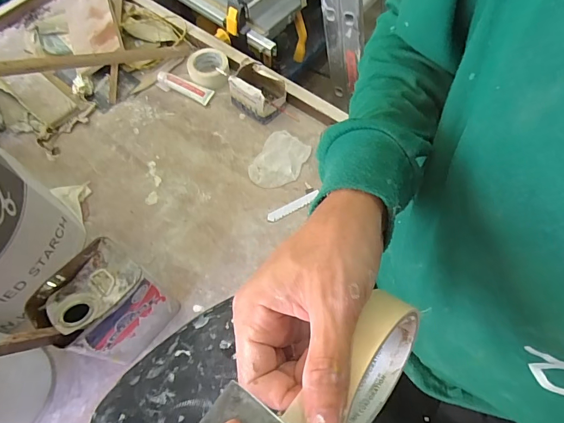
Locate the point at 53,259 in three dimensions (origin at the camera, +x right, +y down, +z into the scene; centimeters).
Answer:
(-43.7, 9.2, 74.0)

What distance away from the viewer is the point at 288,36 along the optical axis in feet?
3.978

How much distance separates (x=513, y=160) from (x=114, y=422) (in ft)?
1.425

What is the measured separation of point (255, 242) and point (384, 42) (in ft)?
1.940

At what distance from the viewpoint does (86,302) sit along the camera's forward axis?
599 millimetres

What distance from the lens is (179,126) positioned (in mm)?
984

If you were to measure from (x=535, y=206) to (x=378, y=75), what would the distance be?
0.485 ft

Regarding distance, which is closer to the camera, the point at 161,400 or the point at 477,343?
the point at 477,343

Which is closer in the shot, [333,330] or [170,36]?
[333,330]

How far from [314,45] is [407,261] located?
123.5 cm

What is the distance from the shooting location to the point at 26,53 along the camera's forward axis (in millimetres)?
1040

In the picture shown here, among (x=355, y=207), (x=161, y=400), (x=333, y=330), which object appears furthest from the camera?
(x=161, y=400)

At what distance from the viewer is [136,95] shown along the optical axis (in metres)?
1.021

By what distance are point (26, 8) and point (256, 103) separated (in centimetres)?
72.2

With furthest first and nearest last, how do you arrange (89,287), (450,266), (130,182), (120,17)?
1. (120,17)
2. (130,182)
3. (89,287)
4. (450,266)

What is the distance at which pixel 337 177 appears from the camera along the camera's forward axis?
23.6 cm

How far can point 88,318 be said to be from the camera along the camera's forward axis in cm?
57.2

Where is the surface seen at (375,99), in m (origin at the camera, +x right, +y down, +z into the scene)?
(0.069, -0.082, 0.285)

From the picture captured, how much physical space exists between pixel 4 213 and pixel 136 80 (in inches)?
22.06

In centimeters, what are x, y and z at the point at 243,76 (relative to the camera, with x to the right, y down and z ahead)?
(-9.7, -33.7, 96.5)

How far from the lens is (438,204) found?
0.301 m

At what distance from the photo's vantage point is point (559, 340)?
0.839 feet

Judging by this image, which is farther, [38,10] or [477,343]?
[38,10]
